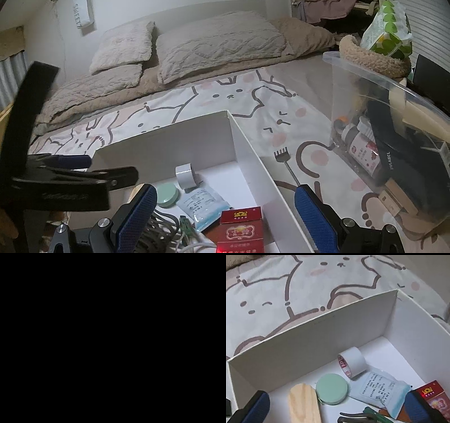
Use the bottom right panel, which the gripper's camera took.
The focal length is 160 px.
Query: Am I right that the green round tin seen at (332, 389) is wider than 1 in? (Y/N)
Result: Y
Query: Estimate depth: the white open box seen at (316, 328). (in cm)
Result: 20.1 cm
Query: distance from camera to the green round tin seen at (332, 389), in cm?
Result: 24.0 cm
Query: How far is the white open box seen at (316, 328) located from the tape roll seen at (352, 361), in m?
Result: 0.075 m
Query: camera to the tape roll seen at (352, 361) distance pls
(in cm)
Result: 23.6 cm
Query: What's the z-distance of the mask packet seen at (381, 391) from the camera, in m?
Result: 0.227 m
